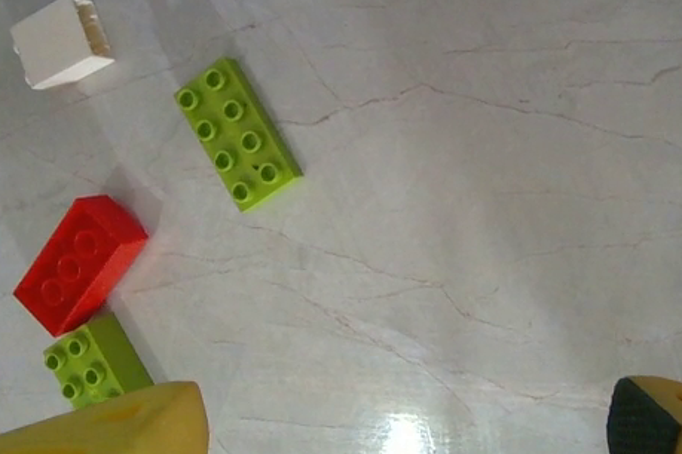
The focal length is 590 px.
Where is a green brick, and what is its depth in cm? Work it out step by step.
Position in the image: (251, 159)
Edges: (202, 75), (272, 193)
Size in the image = √((272 − 202)² + (193 − 75)²) = 137 px
Real size ≈ 6.0 cm
Depth = focal length × real size / size in the image = 590 × 6.0 / 137 = 25.8 cm
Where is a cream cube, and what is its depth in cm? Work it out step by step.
Position in the image: (60, 42)
Edges: (21, 56), (102, 27)
Size in the image = √((102 − 21)² + (56 − 27)²) = 86 px
Real size ≈ 4.0 cm
Depth = focal length × real size / size in the image = 590 × 4.0 / 86 = 27.4 cm
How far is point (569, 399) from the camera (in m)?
0.243
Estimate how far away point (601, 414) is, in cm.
24.0
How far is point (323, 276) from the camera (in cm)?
26.5
